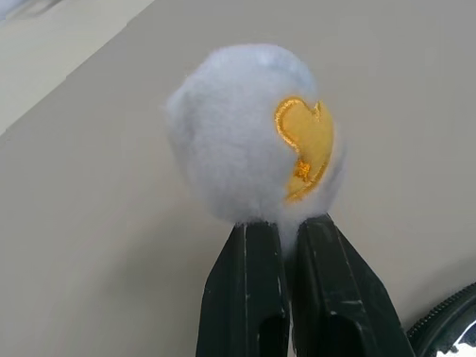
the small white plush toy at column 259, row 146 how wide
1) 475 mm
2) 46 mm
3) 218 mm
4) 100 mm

2

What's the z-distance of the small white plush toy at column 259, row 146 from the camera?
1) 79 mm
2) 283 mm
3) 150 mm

1

